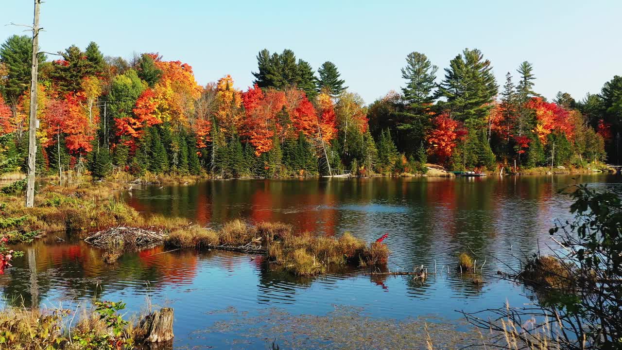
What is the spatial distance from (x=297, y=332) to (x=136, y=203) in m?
32.1

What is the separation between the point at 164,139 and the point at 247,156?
42.2 feet

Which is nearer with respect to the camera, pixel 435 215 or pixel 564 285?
pixel 564 285

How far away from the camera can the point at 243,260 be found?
20328mm

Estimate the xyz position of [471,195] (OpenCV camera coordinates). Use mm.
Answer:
(16331, 2057, 49875)

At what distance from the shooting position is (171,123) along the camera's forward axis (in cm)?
7681

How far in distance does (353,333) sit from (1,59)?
86019 mm

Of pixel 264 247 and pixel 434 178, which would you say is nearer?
pixel 264 247

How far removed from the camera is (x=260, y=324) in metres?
12.6

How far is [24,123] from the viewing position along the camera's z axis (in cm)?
6669

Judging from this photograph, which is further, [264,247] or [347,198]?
[347,198]

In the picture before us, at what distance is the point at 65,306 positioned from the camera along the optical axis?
13.2m

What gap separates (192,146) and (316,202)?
37.8 metres

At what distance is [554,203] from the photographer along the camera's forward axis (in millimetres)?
41906

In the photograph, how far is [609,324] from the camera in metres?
5.18

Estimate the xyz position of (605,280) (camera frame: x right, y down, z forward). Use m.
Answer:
(3.06, 1.09, 5.08)

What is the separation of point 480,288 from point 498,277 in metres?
1.28

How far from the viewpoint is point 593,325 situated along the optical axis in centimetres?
571

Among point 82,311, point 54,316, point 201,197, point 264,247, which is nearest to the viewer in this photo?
point 54,316

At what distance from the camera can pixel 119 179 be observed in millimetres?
64812

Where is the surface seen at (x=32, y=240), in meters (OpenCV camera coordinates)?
(-13.25, 3.14, 23.30)

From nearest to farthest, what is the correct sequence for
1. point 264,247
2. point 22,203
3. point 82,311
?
1. point 82,311
2. point 264,247
3. point 22,203

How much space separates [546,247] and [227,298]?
15549 mm
